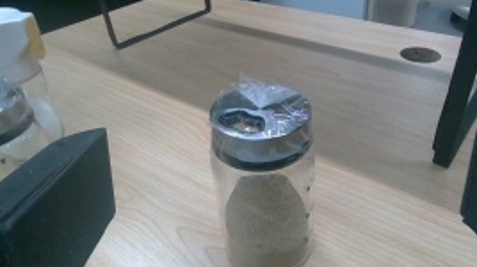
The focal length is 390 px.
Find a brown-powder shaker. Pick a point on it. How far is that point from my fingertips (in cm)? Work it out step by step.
Where the fingertips would meet: at (283, 141), depth ~ 11.2 cm
Brown-powder shaker: at (264, 178), depth ~ 23.1 cm
Ahead = object depth - fingertip depth = 23.1 - 11.2 = 11.9 cm
Right of the fingertips ~ -0.2 cm
Down from the fingertips ~ 2.9 cm
Straight-line distance = sqrt(ahead**2 + right**2 + down**2) = sqrt(11.9**2 + (-0.2)**2 + 2.9**2) = 12.2 cm
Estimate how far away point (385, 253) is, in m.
0.287
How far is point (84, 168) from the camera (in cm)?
7.7
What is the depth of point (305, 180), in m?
0.245
